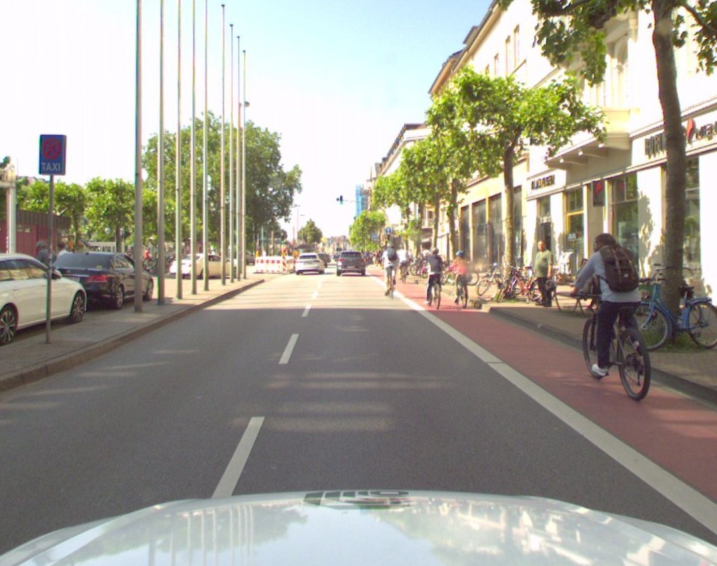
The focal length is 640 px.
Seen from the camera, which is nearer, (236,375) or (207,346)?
(236,375)

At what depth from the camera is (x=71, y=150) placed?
997 centimetres

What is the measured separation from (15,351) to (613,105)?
1814 cm

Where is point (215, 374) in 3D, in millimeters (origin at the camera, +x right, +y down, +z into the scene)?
(-1845, 1145, 8303)

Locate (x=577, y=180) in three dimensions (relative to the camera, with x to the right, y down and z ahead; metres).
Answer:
(8.52, -4.00, 25.13)

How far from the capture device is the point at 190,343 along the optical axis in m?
11.1

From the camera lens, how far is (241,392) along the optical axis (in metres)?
7.23

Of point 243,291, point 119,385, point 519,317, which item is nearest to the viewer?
point 119,385

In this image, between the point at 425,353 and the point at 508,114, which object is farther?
the point at 508,114

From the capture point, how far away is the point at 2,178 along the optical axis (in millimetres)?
22726

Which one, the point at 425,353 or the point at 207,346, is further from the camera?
the point at 207,346

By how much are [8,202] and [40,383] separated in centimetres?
1781

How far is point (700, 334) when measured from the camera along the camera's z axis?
11.3 metres

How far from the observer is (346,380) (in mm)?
7641

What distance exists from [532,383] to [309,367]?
282 cm

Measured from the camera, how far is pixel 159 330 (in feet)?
42.2

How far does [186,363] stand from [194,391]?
2056 millimetres

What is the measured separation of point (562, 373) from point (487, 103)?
992 centimetres

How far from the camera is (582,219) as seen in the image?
26.6 m

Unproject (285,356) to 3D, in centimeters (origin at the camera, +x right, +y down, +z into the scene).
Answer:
(-107, 104, 939)

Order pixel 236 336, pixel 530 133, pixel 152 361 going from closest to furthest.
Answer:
pixel 152 361, pixel 236 336, pixel 530 133

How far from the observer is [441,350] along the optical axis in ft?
32.5

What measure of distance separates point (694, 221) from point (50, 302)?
17.1 meters
